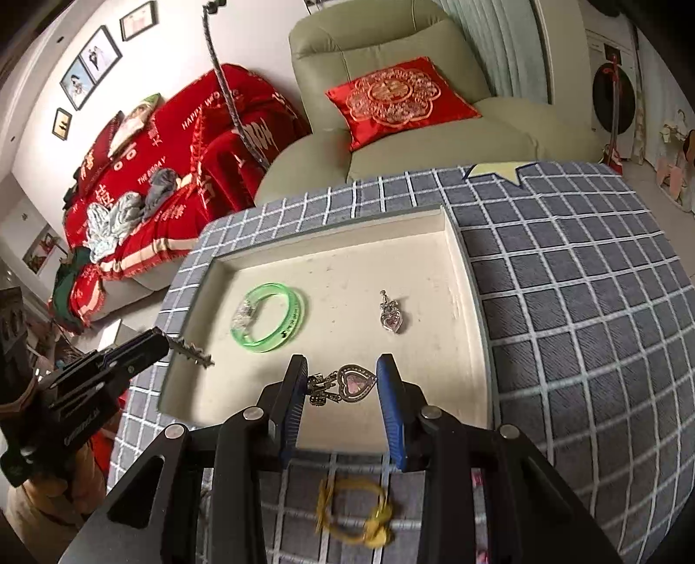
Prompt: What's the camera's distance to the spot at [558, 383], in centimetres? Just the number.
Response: 13.9

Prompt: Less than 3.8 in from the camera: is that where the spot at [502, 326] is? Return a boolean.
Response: false

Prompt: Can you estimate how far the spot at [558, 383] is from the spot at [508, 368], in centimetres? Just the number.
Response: 4.5

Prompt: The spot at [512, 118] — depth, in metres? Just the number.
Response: 0.510

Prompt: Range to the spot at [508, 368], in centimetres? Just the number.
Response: 16.3

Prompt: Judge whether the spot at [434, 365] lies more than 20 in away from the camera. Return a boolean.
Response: false

